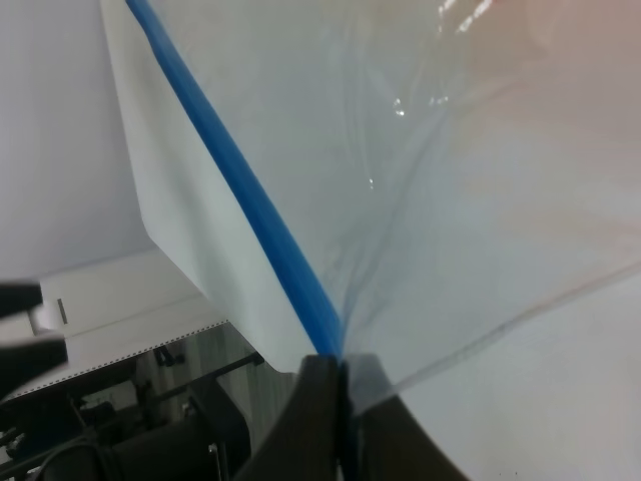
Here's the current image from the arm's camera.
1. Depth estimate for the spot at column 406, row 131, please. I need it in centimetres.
Approx. 31.4 centimetres.
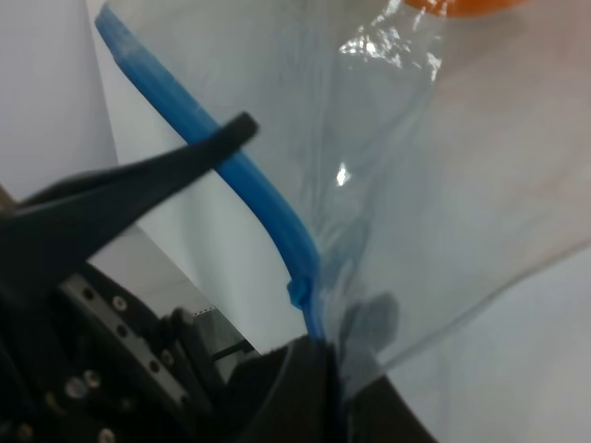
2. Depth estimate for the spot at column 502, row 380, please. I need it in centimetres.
Approx. 29.0 centimetres.
